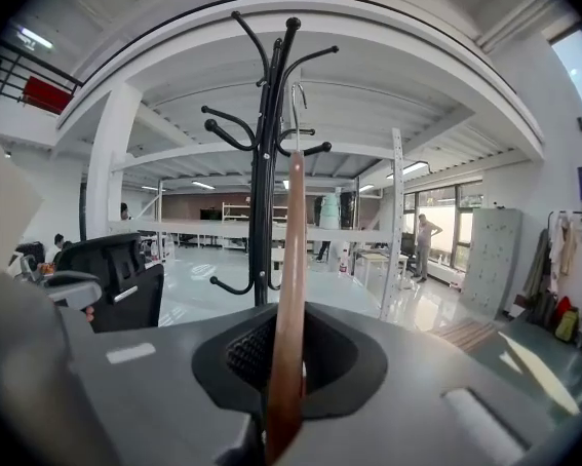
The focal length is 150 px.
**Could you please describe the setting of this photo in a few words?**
A large, bright indoor workspace

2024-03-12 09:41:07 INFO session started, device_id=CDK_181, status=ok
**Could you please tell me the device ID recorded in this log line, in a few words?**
CDK_181

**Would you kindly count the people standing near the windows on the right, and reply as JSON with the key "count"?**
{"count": 1}

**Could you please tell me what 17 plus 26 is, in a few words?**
It is 43

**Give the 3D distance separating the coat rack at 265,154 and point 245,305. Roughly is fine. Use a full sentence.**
The vector from the coat rack at 265,154 to point 245,305 has a length of 0.8 m.

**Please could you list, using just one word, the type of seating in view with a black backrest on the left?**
Chair

